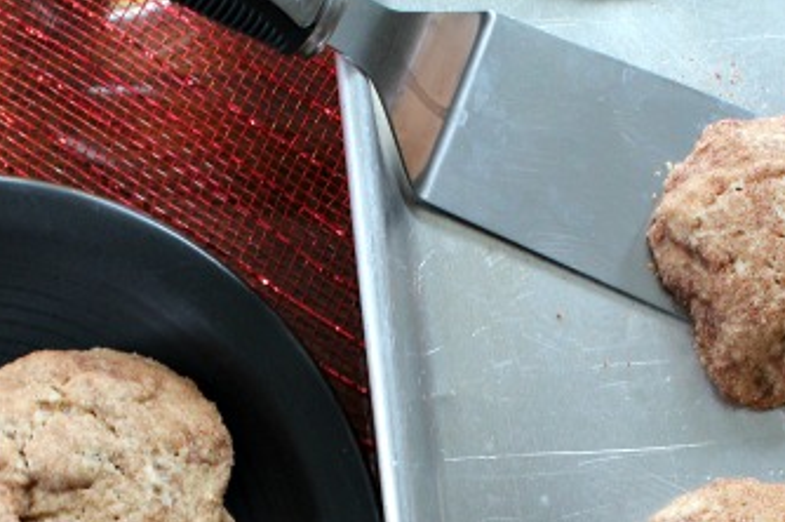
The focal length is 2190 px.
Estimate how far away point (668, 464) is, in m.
0.539
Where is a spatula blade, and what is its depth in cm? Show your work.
Pixel: (551, 142)
Edges: (339, 29), (654, 198)
Apparent size = √((654 − 339)² + (198 − 29)²) = 357 px
Physical size ≈ 8.8 cm
Depth = focal length × physical size / apparent size = 2190 × 8.8 / 357 = 54.0 cm
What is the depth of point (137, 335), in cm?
54.7
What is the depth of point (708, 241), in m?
0.522
